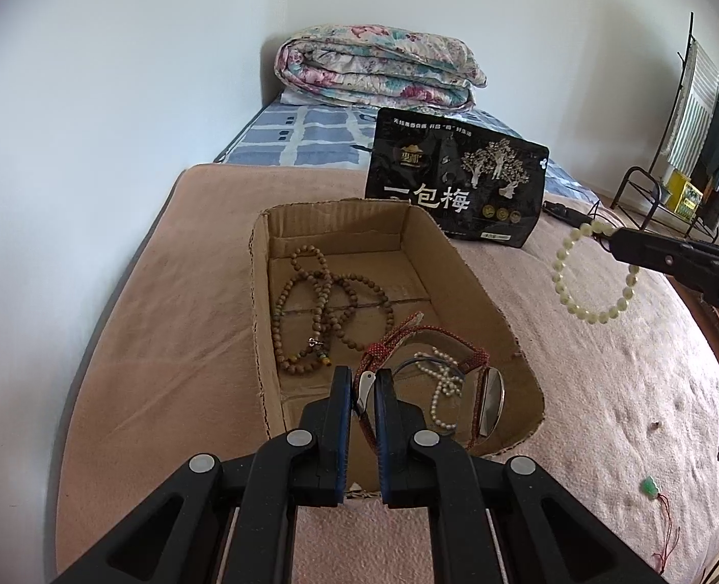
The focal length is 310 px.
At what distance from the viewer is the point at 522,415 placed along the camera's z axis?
0.615 feet

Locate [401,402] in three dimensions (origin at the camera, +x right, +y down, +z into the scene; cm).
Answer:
(1.4, 3.6, 9.7)

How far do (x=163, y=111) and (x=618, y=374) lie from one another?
0.681m

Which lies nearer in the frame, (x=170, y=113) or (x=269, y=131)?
(x=170, y=113)

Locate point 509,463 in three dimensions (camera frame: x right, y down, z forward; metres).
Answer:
(0.038, 0.044, 0.065)

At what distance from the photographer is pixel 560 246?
437mm

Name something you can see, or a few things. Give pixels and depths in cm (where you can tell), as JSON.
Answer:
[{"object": "black snack bag", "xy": [461, 179], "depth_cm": 36.1}, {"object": "folded floral quilt", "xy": [380, 68], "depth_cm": 86.4}, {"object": "small pearl string", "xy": [442, 389]}, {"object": "wristwatch", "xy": [489, 403], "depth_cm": 10.7}, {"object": "pale bead bracelet", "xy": [594, 275]}, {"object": "open cardboard box", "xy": [468, 277], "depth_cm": 25.8}]

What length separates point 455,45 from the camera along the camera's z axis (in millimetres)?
800

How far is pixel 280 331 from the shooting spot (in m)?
0.259

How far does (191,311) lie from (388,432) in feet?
0.818

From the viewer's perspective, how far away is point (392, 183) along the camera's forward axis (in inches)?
13.99

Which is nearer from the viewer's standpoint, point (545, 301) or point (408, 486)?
point (408, 486)

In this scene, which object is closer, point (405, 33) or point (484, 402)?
point (484, 402)

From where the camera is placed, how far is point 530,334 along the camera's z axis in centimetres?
29.3

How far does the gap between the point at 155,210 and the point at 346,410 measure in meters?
0.419

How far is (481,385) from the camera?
112 mm

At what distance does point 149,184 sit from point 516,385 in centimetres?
47.0

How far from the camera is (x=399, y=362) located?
0.820ft
